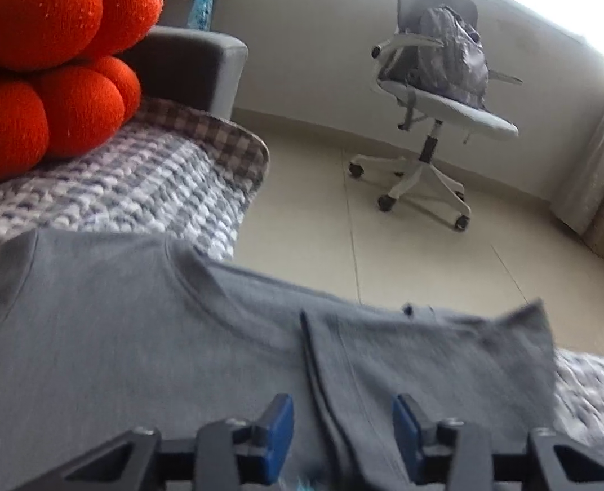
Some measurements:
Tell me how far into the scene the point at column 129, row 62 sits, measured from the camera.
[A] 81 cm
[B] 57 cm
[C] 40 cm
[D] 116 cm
B
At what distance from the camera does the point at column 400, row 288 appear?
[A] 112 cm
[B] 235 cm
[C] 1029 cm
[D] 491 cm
A
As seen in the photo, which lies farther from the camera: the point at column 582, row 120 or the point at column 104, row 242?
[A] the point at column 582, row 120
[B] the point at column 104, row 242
A
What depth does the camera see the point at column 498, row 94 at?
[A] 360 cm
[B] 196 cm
B
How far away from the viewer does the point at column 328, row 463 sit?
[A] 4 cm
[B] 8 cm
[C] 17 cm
C
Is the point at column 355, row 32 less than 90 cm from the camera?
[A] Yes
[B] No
B
